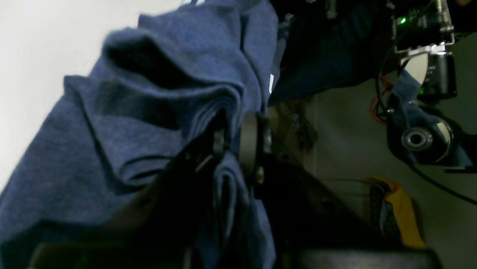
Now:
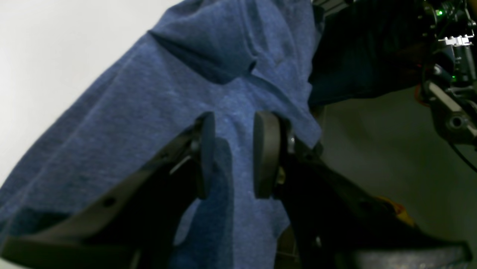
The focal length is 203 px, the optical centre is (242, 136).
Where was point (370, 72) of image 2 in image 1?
[348, 60]
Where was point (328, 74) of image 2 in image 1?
[309, 66]
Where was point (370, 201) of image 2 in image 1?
on the gripper
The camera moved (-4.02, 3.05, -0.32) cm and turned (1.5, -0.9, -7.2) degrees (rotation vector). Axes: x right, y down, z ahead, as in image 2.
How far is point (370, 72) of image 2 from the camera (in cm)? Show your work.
In image 1: (348, 60)
Lens distortion: small
With the camera's turn undone = (348, 60) rotated by (-1.5, 0.9, 7.2) degrees = (360, 79)
Disparity in x = 360 - 370 = -10 px
Pixels from centre = 360 - 242 = 118 px
Depth = (focal length * move right - pixels from centre * move ahead) / disparity = (203 * (-4.02) - 118 * (-0.32)) / (-10) = (-816.06 - (-37.76)) / (-10) = -778.3 / (-10) = 77.8 cm
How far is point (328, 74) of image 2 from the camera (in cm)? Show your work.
In image 1: (309, 66)
Lens distortion: small
With the camera's turn undone = (309, 66) rotated by (-1.5, 0.9, 7.2) degrees = (320, 81)
Disparity in x = 320 - 328 = -8 px, too small to triangulate
Estimated depth: about 89.4 cm
